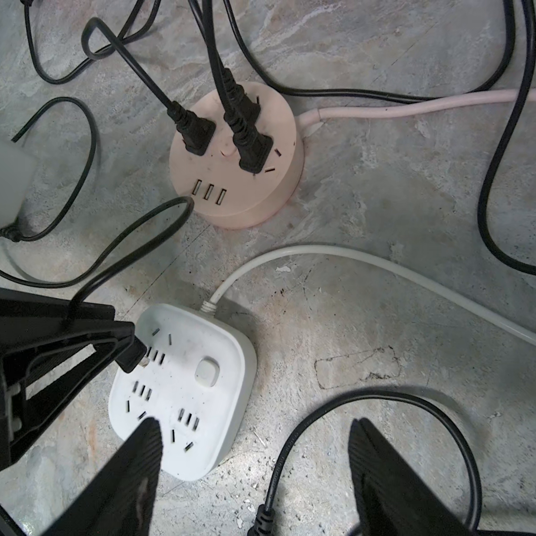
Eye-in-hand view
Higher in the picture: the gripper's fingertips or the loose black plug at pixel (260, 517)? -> The gripper's fingertips.
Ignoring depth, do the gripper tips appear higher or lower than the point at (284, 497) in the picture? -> Higher.
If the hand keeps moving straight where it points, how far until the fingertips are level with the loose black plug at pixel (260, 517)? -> Approximately 0.042 metres.
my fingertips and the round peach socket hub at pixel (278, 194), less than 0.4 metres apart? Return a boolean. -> true
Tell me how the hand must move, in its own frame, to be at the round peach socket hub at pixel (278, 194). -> Right 0.019 metres / up 0.031 metres / forward 0.162 metres.
